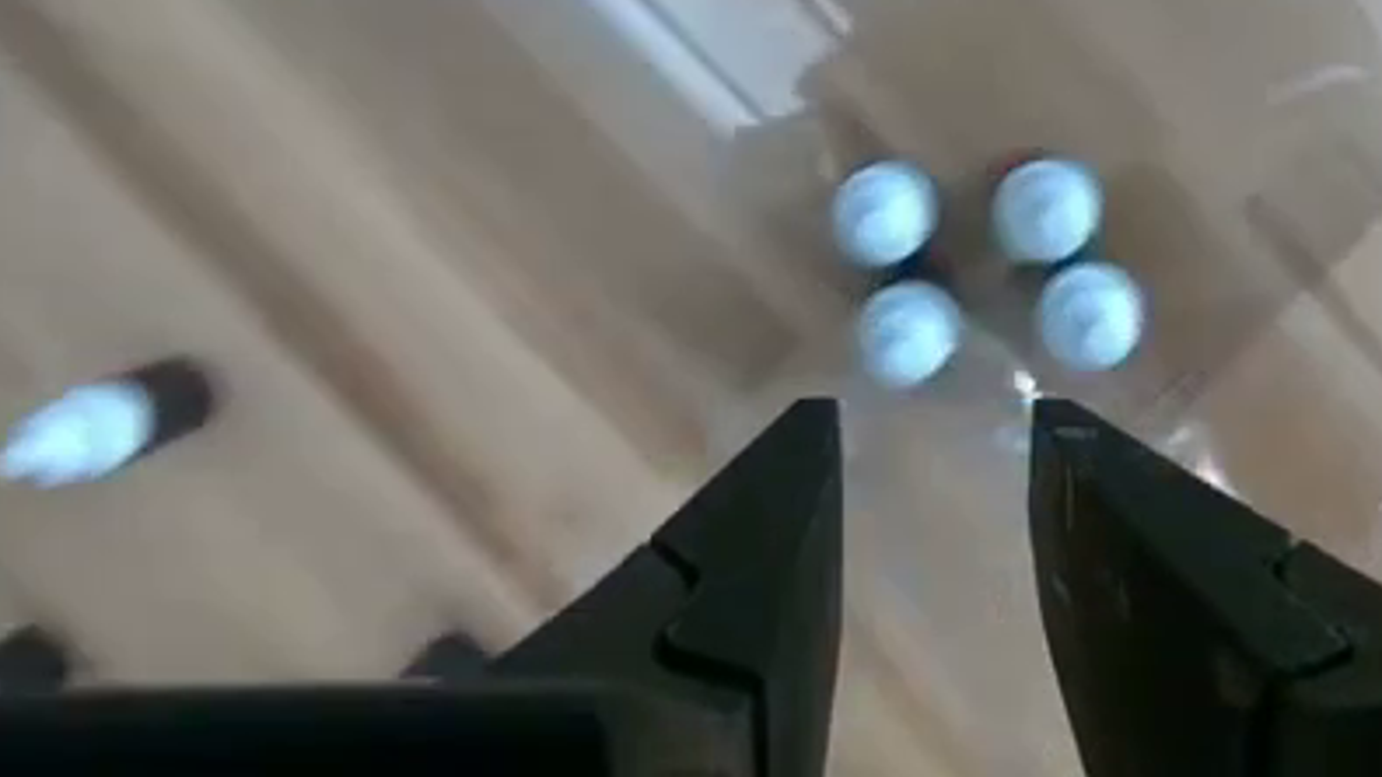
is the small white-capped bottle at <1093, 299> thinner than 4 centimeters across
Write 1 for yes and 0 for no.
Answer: 1
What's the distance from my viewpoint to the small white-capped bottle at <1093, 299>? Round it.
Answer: 20 centimeters
